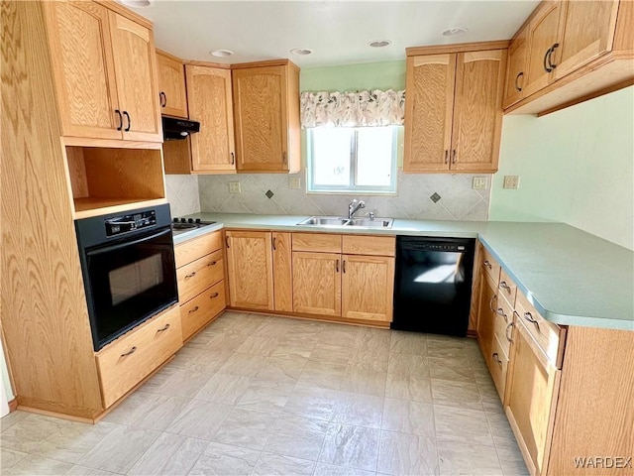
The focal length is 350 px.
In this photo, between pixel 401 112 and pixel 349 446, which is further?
pixel 401 112

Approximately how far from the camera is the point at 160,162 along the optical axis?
2295 mm

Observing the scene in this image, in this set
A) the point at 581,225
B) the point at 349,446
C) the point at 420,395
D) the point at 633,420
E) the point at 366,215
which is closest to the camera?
the point at 633,420

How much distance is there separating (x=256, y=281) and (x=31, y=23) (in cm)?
219

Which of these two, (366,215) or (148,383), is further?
(366,215)

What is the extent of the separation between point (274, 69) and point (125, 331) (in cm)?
229

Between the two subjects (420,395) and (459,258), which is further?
(459,258)

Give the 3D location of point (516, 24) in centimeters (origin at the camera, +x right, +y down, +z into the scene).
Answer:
(126, -135, 219)

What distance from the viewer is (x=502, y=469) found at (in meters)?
1.58

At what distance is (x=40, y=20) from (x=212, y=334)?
224 cm

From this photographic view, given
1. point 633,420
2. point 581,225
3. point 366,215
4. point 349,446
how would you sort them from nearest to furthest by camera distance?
point 633,420, point 349,446, point 581,225, point 366,215

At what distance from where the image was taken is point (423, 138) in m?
2.77

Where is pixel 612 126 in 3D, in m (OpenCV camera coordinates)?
(1.83, -0.69, 2.14)

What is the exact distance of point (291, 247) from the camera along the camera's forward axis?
116 inches

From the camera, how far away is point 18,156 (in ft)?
5.55

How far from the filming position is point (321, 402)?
6.76ft

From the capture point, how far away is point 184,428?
6.12 ft

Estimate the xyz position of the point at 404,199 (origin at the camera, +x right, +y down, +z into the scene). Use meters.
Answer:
(0.80, -0.35, 3.16)

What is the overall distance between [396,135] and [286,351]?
6.83ft

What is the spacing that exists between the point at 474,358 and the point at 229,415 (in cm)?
171

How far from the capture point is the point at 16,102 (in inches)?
64.6

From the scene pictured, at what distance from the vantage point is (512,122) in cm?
278

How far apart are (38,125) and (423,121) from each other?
2.46 metres
